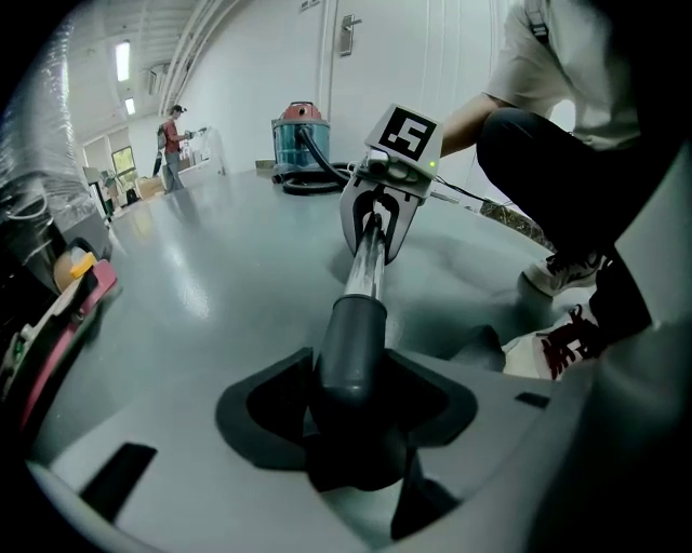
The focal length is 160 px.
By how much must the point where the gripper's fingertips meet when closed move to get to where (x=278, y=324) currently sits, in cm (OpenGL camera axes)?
(-9.3, -1.2, -8.0)

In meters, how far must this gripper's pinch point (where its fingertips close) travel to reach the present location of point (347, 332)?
0.03

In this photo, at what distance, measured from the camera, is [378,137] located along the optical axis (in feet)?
0.54

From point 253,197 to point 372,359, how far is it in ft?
2.53

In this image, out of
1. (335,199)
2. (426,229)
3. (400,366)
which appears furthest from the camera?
(335,199)

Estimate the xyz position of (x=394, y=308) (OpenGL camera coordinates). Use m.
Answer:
(0.068, -0.052, -0.224)

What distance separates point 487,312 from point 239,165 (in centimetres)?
260.0

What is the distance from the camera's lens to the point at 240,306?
20.4cm

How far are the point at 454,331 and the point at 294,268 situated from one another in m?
0.27

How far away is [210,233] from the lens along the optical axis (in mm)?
359

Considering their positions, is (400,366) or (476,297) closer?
(400,366)

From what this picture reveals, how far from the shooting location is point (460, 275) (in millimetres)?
293

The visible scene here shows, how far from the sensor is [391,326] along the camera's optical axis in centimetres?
20.1

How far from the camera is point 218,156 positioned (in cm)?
175.9

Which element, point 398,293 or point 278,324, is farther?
point 398,293

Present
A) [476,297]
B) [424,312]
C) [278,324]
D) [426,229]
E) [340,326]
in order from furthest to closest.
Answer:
1. [426,229]
2. [476,297]
3. [424,312]
4. [278,324]
5. [340,326]

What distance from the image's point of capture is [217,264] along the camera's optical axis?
10.56 inches

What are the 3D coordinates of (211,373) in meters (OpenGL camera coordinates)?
(-0.147, -0.110, -0.130)

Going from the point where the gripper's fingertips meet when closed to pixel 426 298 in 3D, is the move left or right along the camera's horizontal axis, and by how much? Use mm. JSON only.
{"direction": "right", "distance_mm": 120}

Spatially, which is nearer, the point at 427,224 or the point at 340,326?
the point at 340,326

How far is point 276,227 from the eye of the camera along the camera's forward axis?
39.1 cm

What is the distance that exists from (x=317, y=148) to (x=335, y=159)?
511 millimetres

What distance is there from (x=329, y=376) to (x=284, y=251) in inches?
11.02

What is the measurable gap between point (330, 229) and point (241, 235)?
219 mm

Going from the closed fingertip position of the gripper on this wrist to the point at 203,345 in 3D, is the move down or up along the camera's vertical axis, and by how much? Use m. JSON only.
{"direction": "down", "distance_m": 0.036}

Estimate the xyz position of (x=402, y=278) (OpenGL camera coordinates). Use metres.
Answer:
(0.098, -0.010, -0.276)

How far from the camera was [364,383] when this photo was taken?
7.0 centimetres
